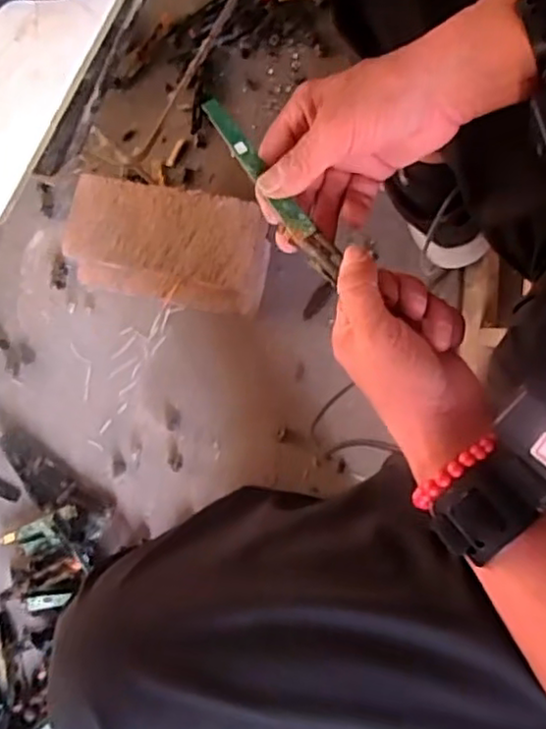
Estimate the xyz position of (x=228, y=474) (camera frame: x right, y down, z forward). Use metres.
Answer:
(-0.052, 0.121, 0.817)

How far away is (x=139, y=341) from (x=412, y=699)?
0.569 metres

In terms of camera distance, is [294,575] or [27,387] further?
[27,387]

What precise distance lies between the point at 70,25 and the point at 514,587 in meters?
0.393

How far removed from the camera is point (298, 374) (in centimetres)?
80.4

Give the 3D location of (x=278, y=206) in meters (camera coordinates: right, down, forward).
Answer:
(0.003, -0.096, 0.387)

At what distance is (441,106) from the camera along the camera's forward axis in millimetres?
349

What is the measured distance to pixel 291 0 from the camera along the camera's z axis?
0.781 metres

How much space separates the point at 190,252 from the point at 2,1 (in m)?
0.378

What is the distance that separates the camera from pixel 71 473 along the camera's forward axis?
0.833 m

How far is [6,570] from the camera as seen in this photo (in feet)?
2.719

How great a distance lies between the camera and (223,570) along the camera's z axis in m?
0.372

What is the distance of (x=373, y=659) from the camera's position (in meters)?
0.344

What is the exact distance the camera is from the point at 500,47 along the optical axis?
324 mm

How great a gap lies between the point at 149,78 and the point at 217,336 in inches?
13.61

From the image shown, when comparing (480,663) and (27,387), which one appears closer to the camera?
(480,663)

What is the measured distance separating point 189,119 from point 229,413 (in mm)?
376

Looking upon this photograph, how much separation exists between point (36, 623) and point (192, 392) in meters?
0.310

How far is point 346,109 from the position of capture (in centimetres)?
34.2

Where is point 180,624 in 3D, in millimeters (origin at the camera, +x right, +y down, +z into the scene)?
(-45, 123, 352)
